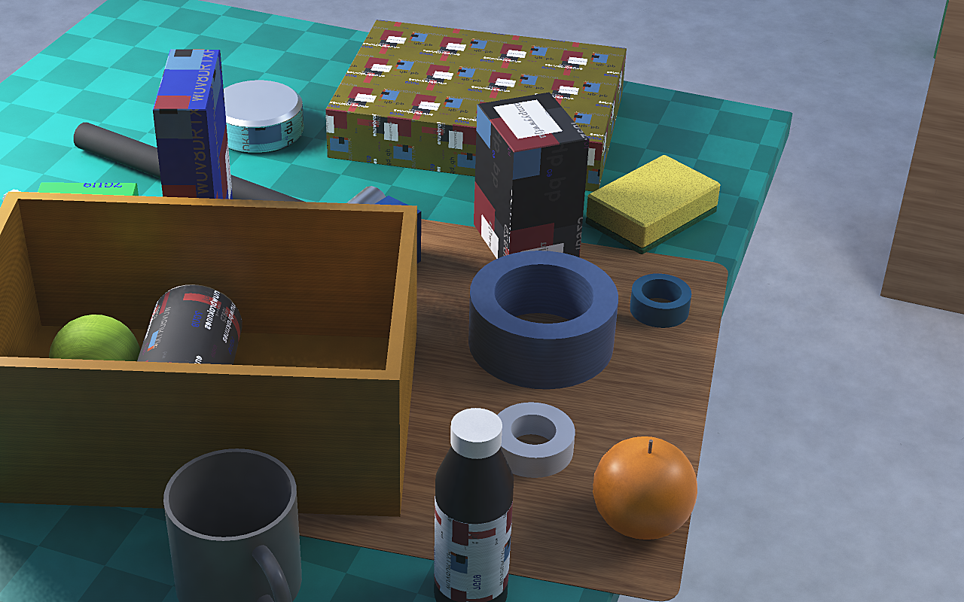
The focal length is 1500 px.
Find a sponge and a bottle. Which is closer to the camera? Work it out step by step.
Sponge: pixel (652, 204), depth ~ 127.6 cm
Bottle: pixel (473, 512), depth ~ 88.5 cm
Comparison: 88.5 < 127.6
Closer: bottle
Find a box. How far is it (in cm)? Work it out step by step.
Pixel: (529, 176)
Edges: (529, 251), (534, 95)
Size in the image = sqrt((534 - 529)**2 + (251 - 95)**2) = 156 px
True size ~ 12.8 cm
Distance from the camera = focal length * true size / size in the image = 1500 * 12.8 / 156 = 123.1 cm
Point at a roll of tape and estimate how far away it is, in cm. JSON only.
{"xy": [540, 425], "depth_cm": 107.5}
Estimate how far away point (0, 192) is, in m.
1.318
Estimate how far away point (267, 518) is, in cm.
97.6
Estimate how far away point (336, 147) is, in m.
1.371
